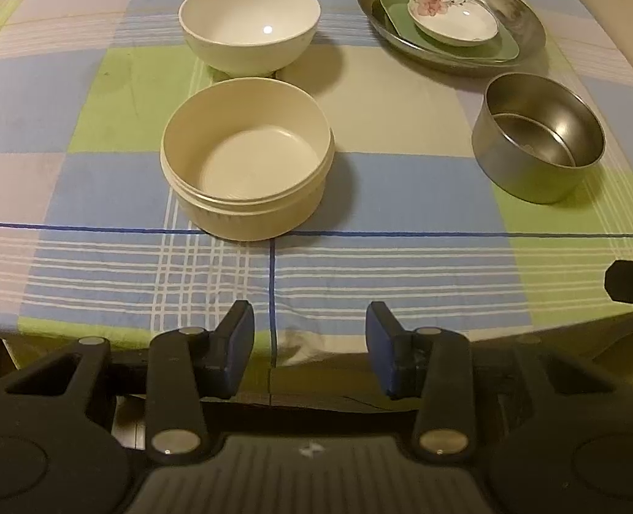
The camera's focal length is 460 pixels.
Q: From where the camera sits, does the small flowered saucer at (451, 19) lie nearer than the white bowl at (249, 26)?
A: No.
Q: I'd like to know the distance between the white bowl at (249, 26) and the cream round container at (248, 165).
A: Approx. 16.0 cm.
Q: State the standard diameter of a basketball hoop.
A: A standard basketball hoop is 18 inches, or about 46 centimetres, in diameter.
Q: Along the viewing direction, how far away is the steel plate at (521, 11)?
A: Approx. 43.6 cm.
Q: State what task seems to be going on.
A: A gripper seems to be about to pick up, stack or sort the dishes on the table.
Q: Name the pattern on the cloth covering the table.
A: Checks and stripes
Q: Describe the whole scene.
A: Several bowls and dishes sit on a table covered with a checked cloth, including cream bowls, a metal bowl and a stack of dishes on a metal plate. The black jaws of a gripper are open at the bottom of the view.
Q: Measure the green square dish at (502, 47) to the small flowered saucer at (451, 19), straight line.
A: Approx. 6.9 cm.
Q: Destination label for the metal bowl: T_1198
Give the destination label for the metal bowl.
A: The destination label for the metal bowl is T_1198.
